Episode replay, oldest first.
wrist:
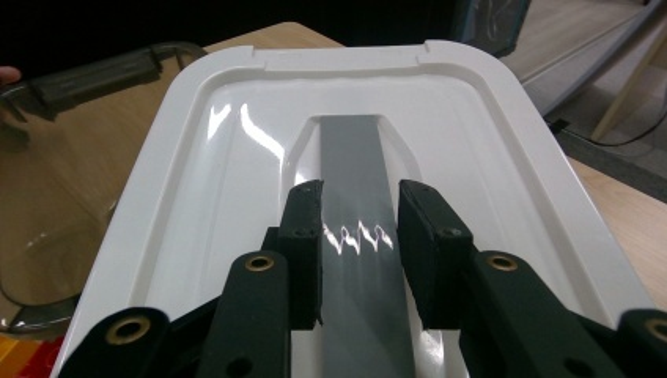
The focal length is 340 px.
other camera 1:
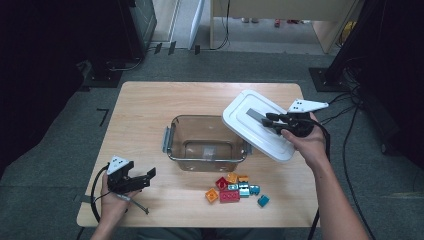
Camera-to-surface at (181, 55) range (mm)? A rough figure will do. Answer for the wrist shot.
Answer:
roughly 308 millimetres
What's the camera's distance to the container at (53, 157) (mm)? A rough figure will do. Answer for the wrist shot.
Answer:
roughly 293 millimetres
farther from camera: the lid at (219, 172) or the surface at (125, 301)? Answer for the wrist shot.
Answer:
the lid at (219, 172)
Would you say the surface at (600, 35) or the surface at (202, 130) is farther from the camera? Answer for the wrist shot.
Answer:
the surface at (600, 35)
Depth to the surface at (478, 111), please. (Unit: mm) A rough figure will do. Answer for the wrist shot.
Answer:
roughly 150 millimetres
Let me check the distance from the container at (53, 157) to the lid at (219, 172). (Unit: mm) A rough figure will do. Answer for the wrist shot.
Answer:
roughly 264 millimetres
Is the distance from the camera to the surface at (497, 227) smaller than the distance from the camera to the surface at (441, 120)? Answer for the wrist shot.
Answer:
yes
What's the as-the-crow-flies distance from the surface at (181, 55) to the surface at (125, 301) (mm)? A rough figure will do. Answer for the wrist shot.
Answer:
roughly 281 millimetres
